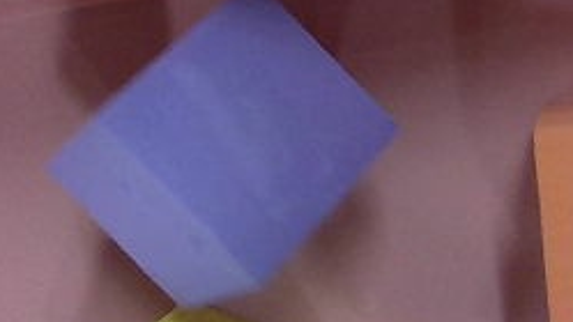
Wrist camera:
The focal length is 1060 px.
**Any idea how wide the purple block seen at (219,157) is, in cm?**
Around 8 cm across.

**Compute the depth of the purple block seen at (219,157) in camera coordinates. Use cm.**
29 cm.

